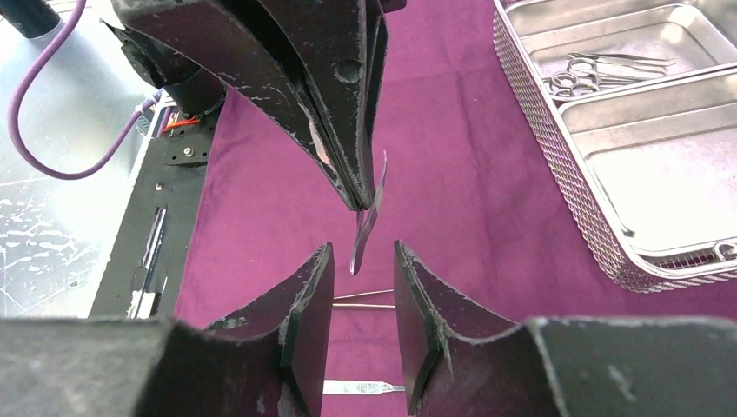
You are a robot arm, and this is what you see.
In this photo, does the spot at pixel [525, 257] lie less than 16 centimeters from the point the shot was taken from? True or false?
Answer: False.
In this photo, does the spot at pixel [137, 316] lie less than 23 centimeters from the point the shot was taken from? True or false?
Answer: False.
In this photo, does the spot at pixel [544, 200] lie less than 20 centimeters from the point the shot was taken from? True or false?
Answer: False.
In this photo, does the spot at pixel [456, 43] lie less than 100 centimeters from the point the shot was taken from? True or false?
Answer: True.
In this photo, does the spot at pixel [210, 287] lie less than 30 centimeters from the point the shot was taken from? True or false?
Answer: False.
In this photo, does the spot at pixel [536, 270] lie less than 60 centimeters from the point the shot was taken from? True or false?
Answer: True.
